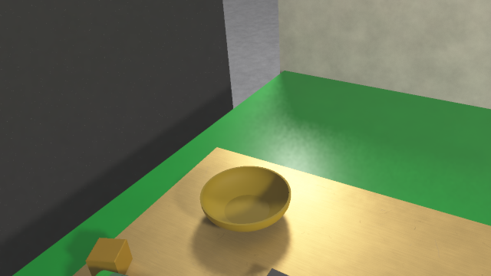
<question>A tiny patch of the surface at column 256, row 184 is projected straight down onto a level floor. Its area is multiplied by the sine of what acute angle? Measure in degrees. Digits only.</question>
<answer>55</answer>
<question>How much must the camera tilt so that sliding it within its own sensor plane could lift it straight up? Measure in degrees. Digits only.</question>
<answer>32</answer>
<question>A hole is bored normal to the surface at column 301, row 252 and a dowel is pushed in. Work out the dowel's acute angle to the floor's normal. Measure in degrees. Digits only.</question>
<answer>0</answer>
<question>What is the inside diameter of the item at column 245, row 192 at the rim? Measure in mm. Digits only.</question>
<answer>123</answer>
